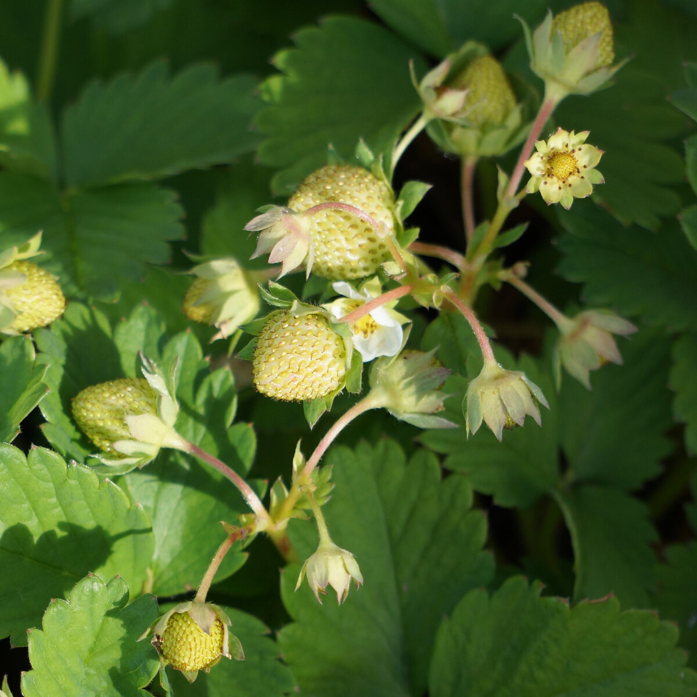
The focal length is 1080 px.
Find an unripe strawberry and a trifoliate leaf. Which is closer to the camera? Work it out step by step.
Unripe strawberry: pixel (344, 227), depth ≈ 20.0 cm
Trifoliate leaf: pixel (157, 125), depth ≈ 28.8 cm
Compare the depths: 20.0 < 28.8
Answer: unripe strawberry
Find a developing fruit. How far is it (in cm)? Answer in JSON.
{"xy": [298, 356], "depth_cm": 18.7}
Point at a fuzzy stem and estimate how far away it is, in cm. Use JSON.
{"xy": [530, 144], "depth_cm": 20.8}
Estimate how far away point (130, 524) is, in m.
0.208
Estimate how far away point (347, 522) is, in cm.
23.0
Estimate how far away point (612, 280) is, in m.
0.256
